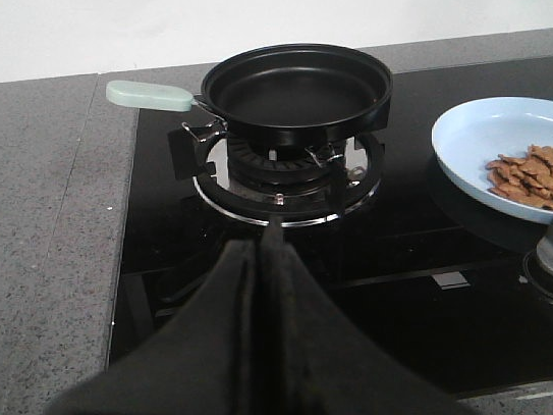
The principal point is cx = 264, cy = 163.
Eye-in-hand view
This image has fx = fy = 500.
so where's the pale-green handle relative to the camera? x, y, z please, in cm, axes x right, y up, z backward.
(-8.7, 5.1, -37.1)

